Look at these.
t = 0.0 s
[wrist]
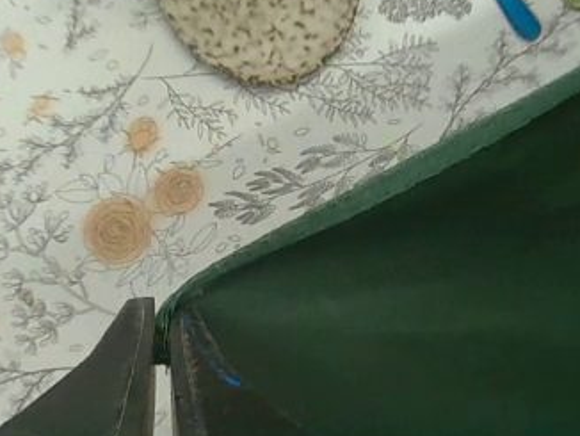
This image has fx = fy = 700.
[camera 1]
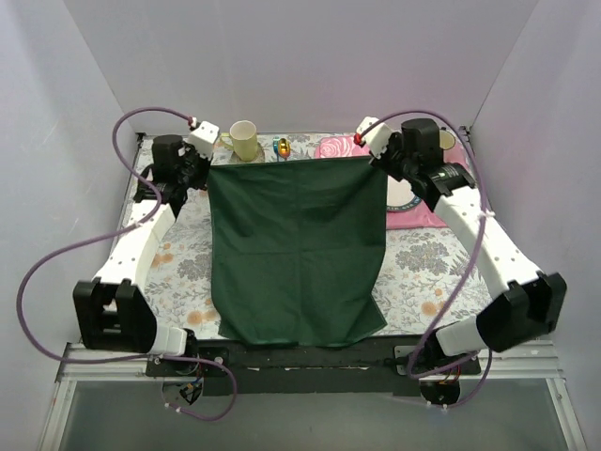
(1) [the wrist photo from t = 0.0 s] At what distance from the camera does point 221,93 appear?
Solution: 38.9 centimetres.
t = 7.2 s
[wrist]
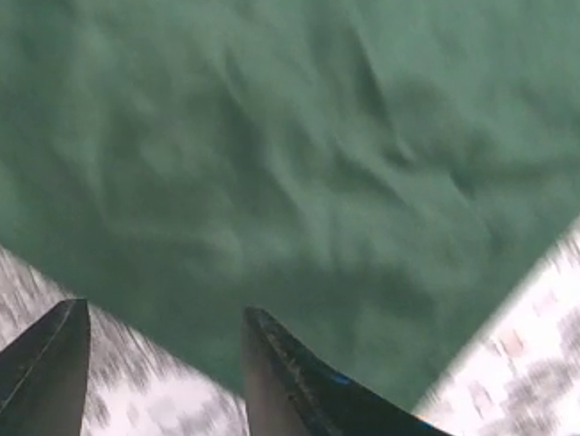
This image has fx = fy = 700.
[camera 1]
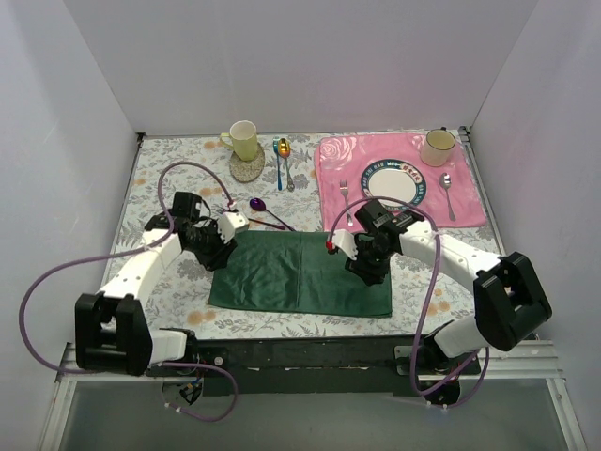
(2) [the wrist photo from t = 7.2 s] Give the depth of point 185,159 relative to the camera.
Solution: 20.3 centimetres.
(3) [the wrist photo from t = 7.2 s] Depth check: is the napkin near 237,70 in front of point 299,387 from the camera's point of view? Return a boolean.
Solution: False
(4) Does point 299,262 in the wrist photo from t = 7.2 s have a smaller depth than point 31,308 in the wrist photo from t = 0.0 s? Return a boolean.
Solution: True
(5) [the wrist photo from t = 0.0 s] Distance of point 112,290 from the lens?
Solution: 37.3 centimetres.
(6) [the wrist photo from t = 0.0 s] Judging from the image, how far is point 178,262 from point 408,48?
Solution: 16.5 centimetres.
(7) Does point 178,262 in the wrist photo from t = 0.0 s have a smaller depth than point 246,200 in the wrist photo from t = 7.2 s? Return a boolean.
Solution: False
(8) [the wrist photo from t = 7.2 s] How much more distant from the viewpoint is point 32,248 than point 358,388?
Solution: 10.3 centimetres.
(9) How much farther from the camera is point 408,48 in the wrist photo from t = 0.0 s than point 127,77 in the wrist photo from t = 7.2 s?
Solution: 19.1 centimetres.
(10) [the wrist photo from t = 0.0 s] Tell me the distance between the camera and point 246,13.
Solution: 39.0 centimetres.
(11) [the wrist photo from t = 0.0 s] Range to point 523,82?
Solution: 37.5 centimetres.
